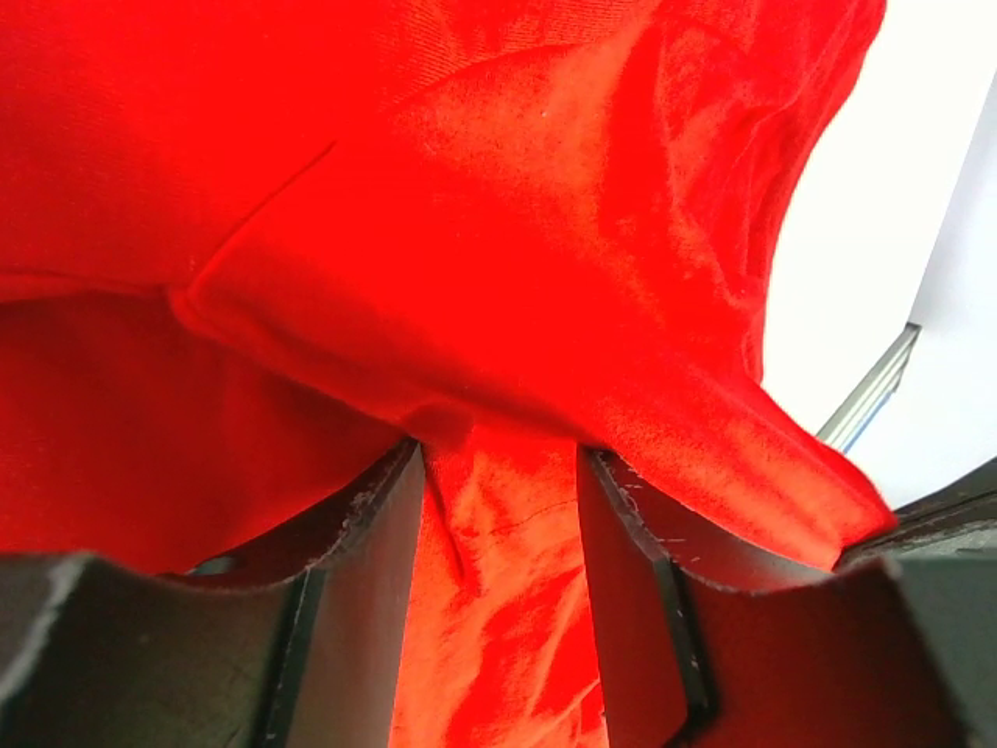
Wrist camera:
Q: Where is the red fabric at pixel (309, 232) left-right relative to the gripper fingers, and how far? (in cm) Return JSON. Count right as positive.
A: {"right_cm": -3.5}
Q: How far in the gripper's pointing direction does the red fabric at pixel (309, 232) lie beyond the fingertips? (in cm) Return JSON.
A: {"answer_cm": 1.4}
